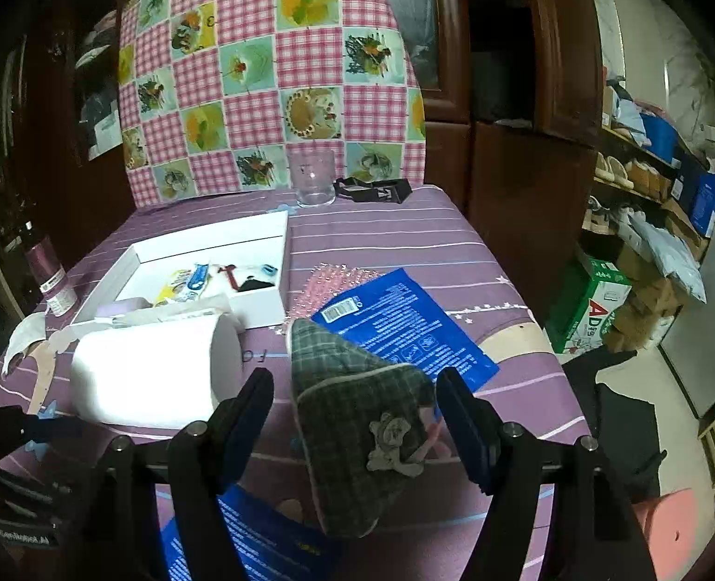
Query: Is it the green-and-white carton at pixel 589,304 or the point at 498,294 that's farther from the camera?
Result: green-and-white carton at pixel 589,304
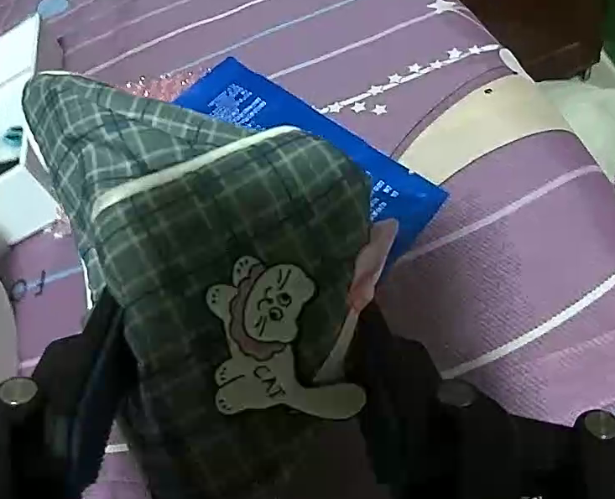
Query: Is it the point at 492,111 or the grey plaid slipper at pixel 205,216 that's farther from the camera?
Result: point at 492,111
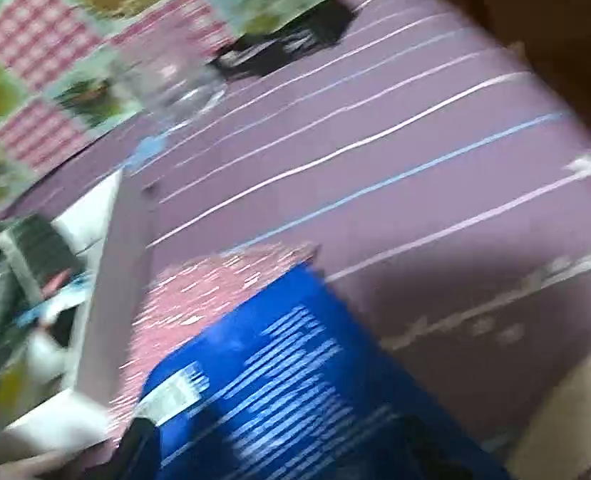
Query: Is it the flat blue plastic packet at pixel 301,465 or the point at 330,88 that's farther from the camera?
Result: point at 330,88
